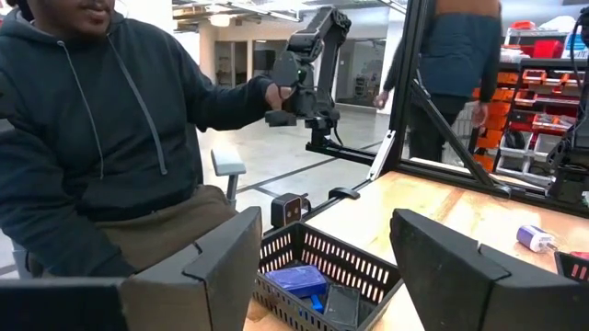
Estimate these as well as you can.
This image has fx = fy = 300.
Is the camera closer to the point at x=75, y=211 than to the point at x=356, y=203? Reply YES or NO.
YES

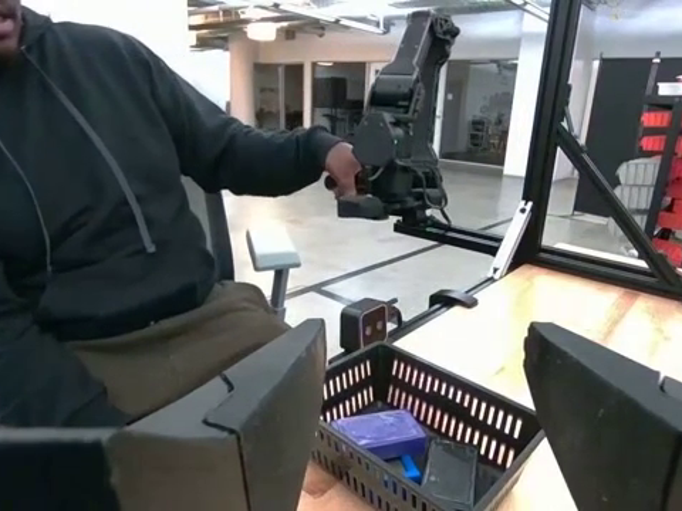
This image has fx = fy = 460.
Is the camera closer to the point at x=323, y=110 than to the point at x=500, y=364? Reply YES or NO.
NO

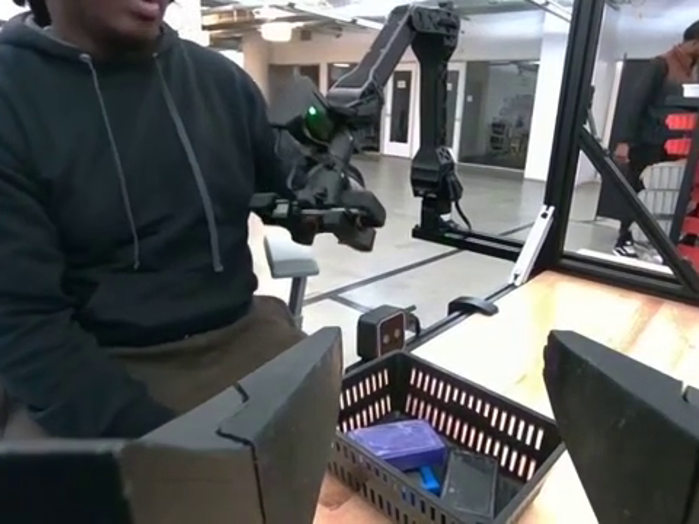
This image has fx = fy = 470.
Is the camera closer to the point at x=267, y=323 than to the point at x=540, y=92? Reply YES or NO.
YES

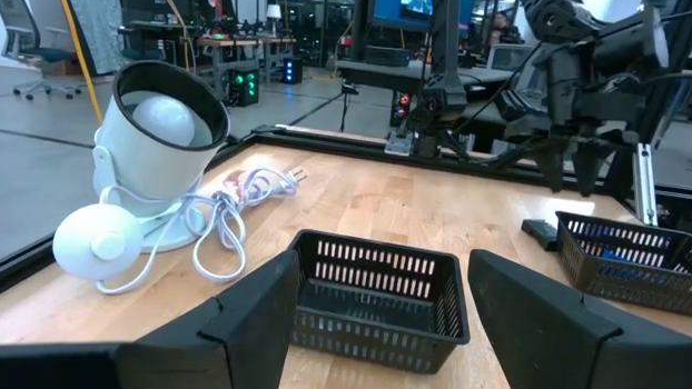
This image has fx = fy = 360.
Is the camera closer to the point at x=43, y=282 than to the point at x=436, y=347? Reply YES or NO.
NO

